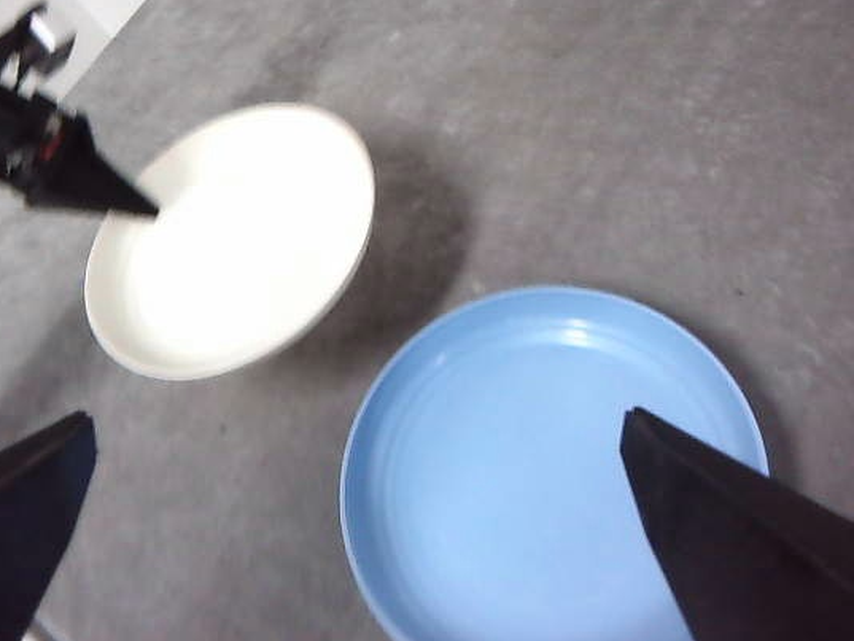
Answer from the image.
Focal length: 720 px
| wrist-cam fingertip alignment to the blue plate at [492, 525] | 7 centimeters right / 18 centimeters down. |
| L/R of the white plate at [197, 290] w.r.t. gripper | Left. |
| remaining stroke from fingertips to the blue plate at [492, 525] | 18 centimeters. |
| the white plate at [197, 290] distance along gripper axis | 32 centimeters. |
